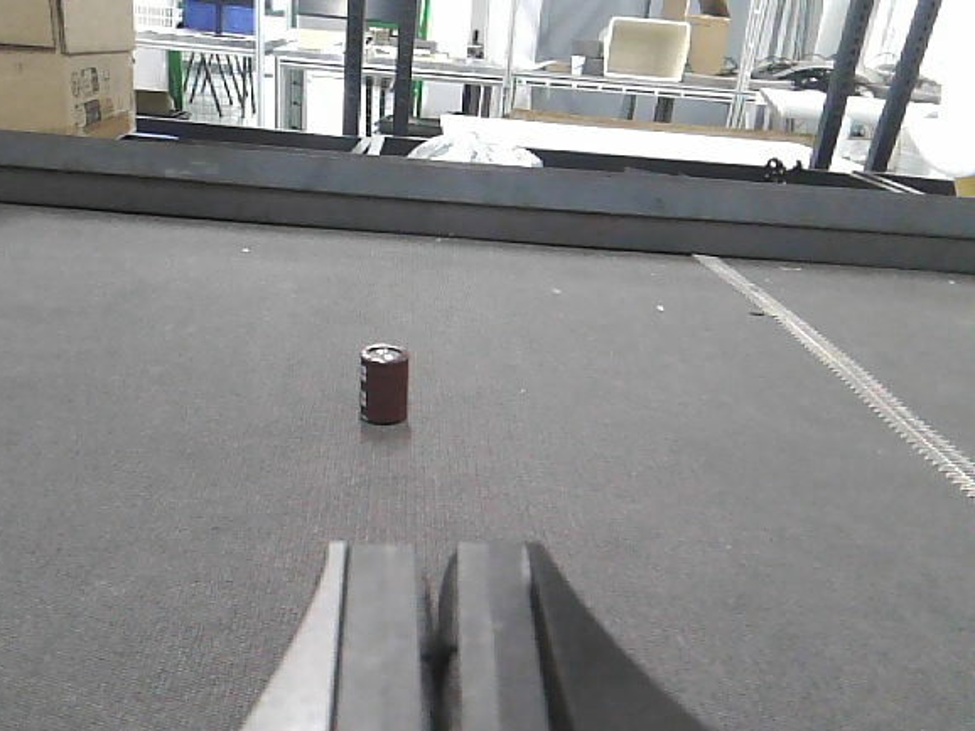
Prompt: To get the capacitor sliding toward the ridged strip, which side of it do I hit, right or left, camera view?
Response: left

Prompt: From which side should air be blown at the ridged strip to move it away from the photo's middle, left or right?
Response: left

